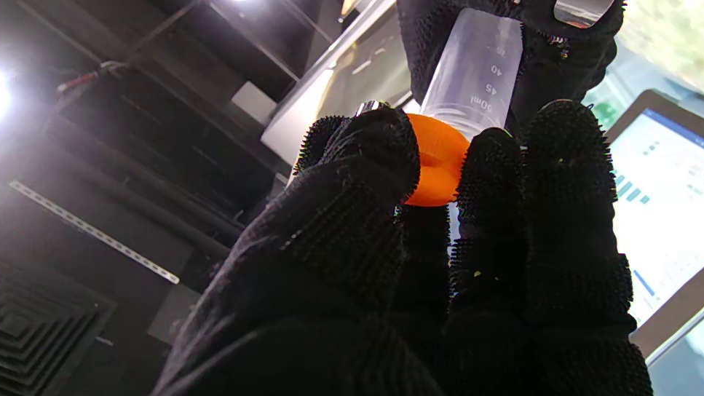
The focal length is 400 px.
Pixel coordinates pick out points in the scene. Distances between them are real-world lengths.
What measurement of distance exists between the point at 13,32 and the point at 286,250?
4.110 metres

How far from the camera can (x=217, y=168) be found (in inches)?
151.47

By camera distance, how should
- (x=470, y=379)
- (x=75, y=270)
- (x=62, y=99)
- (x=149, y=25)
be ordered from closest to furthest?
(x=470, y=379) → (x=75, y=270) → (x=62, y=99) → (x=149, y=25)

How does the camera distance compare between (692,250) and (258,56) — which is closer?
(692,250)

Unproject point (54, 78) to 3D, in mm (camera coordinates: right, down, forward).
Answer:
(-2137, -856, 3117)

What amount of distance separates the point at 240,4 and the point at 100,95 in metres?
1.771

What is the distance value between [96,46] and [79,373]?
107.00 inches

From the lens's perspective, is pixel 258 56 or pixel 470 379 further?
pixel 258 56

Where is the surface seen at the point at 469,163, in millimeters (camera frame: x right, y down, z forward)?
(35, -10, 116)

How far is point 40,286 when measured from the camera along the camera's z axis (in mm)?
1998

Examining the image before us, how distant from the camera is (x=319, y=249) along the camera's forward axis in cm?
7.1

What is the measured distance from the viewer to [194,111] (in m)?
3.712

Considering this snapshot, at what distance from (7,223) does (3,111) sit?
2.959ft

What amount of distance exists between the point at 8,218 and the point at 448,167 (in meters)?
2.776

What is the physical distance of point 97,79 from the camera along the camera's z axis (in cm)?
337.3

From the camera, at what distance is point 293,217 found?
7.5 cm

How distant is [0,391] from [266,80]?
3591 millimetres

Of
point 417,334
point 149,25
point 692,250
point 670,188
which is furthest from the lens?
point 149,25

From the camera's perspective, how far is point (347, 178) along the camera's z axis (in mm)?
80

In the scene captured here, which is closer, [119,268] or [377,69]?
[377,69]

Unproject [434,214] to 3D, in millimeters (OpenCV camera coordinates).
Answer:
(28, 6, 133)

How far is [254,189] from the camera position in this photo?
153.02 inches

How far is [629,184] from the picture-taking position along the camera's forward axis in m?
0.664
